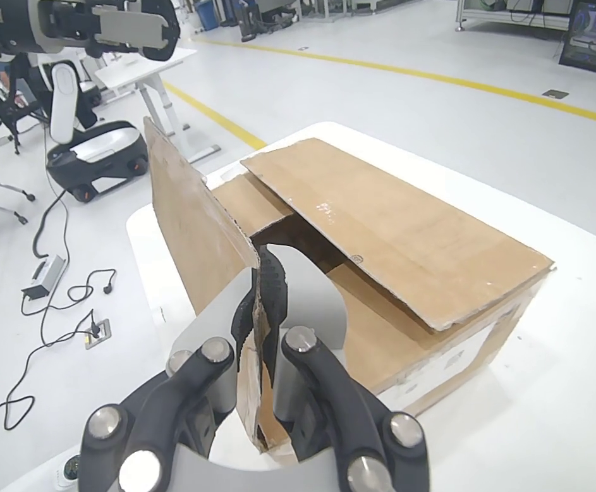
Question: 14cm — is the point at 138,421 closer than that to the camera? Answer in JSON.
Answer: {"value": true}

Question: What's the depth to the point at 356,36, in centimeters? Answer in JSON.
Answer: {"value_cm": 363.9}

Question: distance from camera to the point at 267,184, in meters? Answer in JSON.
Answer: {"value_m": 0.341}

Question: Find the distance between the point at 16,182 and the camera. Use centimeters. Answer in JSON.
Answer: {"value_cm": 240.1}

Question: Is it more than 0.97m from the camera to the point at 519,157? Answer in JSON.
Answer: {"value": true}

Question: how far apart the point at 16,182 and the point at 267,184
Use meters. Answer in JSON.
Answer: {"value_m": 3.262}

